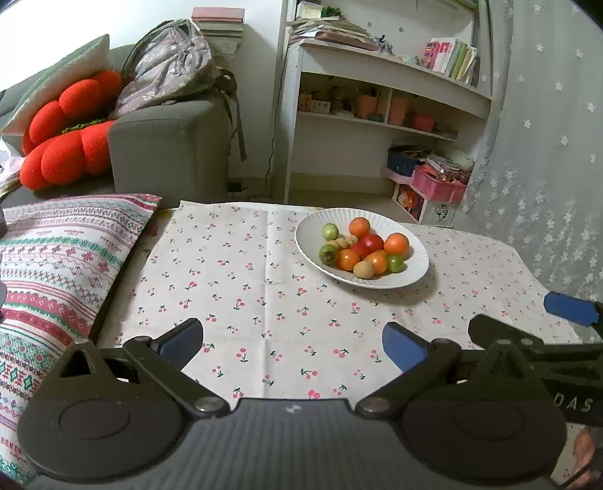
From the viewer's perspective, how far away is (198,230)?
0.476 meters

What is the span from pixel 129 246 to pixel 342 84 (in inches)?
48.43

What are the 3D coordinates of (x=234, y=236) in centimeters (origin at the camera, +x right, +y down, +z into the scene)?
(-9.9, -3.8, 47.3)

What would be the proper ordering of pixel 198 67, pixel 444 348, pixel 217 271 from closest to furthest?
1. pixel 444 348
2. pixel 217 271
3. pixel 198 67

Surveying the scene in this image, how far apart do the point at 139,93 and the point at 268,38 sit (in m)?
0.749

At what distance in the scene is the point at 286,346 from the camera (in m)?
0.308

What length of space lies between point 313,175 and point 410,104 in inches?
26.61

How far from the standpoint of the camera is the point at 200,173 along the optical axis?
20.81 inches

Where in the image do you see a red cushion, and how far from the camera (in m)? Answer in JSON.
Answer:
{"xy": [71, 127], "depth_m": 0.473}

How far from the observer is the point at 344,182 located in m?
1.516

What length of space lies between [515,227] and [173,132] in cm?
115.8

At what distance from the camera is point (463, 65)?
0.974 metres

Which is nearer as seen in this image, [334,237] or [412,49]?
[334,237]

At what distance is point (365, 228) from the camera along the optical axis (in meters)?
0.450

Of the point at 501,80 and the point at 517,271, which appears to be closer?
the point at 517,271

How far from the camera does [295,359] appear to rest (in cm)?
29.4

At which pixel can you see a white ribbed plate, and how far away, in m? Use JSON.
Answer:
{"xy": [410, 241], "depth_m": 0.446}

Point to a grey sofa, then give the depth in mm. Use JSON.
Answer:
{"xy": [169, 147], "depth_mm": 459}

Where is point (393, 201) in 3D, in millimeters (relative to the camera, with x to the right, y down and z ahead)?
(576, -329, 1524)

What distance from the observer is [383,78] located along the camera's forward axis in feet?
2.757

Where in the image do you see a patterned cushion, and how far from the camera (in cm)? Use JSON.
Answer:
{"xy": [56, 264], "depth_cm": 26.4}
